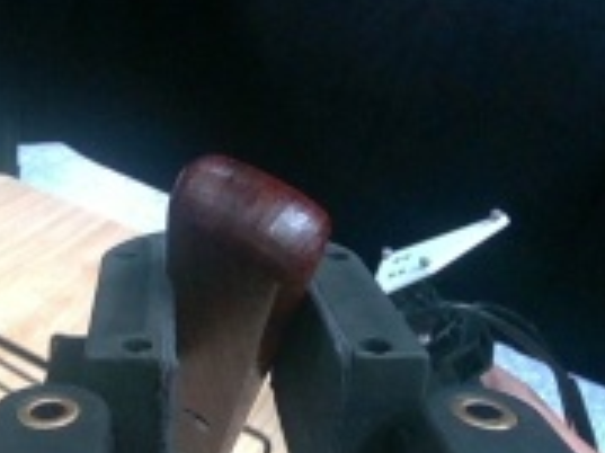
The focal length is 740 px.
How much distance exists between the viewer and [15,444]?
0.061 metres

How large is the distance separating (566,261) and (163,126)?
854mm

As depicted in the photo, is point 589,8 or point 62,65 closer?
point 589,8

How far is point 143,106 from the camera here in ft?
5.422

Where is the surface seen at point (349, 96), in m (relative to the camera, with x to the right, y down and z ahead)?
(0.080, -0.241, 1.431)

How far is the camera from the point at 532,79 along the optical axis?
4.247 feet

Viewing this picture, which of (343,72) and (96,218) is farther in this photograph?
(343,72)

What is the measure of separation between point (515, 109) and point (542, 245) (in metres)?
0.242

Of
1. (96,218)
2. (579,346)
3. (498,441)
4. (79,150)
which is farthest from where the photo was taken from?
(79,150)

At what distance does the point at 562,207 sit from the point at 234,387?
4.313 feet

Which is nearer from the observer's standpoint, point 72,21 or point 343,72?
point 343,72

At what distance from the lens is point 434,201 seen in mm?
1428

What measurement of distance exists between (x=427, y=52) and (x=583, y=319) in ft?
1.776

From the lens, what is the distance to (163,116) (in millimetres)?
1635

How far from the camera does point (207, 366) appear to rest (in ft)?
0.338

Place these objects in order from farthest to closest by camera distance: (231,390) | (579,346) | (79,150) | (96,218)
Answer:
1. (79,150)
2. (579,346)
3. (96,218)
4. (231,390)

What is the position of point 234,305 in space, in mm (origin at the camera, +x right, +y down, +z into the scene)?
(-9, 10, 92)

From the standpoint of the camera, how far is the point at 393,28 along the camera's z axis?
4.463ft

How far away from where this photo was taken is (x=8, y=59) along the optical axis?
1581mm

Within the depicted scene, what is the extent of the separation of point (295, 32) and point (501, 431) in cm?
141.6

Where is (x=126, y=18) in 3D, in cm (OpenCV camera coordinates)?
(-38.5, -45.6, 159.2)

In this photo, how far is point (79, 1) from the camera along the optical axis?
5.332ft

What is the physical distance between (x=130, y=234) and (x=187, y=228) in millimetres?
613
